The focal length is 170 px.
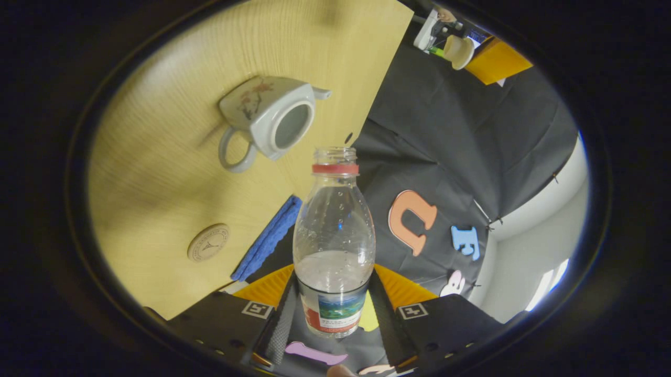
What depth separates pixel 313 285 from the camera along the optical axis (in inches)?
3.77

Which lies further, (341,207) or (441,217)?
(441,217)

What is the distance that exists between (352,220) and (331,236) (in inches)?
0.65

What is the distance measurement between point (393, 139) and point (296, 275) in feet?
3.487

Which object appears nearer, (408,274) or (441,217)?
(408,274)

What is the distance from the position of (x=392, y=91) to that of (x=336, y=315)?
0.971 meters

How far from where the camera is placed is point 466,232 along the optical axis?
0.912 m

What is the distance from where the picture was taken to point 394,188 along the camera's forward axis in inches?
32.48

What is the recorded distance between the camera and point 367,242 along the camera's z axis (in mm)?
101

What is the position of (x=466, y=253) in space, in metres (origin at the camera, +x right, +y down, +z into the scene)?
(0.914, 0.484, 0.843)

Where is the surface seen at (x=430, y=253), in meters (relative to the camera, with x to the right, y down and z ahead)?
(0.510, 0.380, 0.763)

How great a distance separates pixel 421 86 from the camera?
24.24 inches

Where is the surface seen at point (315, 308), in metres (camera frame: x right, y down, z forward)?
(-0.017, 0.102, 0.100)

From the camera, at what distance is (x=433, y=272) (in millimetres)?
730

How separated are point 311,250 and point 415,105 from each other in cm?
90.8

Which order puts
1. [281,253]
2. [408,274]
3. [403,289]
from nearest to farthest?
[403,289], [281,253], [408,274]

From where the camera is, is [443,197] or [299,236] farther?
[443,197]

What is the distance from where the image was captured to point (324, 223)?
0.096m

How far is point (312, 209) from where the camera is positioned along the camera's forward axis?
0.101 meters

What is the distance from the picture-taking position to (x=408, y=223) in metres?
0.784

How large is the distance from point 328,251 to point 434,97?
94.9 centimetres

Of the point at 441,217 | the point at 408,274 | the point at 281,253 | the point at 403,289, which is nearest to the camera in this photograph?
the point at 403,289

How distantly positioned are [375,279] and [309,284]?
0.049 meters
